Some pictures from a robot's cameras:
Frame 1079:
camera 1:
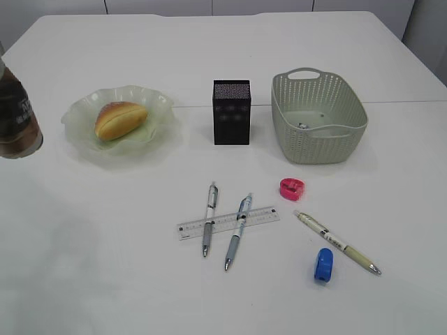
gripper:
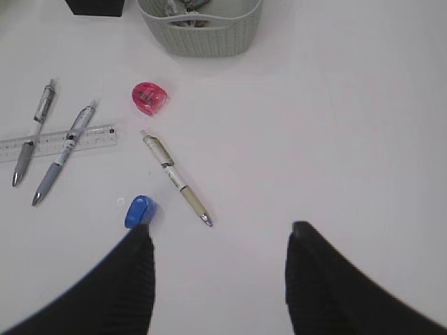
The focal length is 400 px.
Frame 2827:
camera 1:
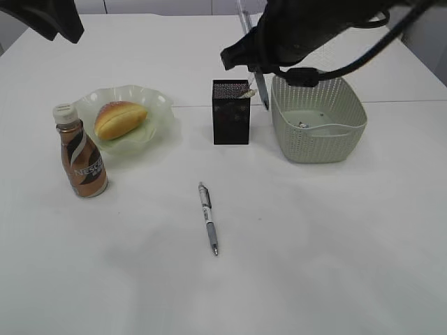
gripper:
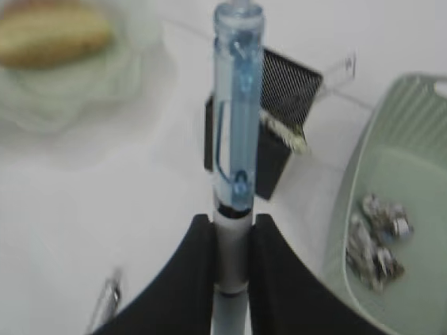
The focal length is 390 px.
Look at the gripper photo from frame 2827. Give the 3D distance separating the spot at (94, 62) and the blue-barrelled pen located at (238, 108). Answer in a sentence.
The distance of the spot at (94, 62) from the blue-barrelled pen located at (238, 108) is about 14.6 in.
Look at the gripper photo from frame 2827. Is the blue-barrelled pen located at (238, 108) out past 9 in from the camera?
nope
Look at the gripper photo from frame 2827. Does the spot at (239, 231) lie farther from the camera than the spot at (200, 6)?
nope
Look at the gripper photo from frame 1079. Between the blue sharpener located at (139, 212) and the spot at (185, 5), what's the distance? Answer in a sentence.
The direct distance between the blue sharpener located at (139, 212) and the spot at (185, 5) works out to 12.0 in.
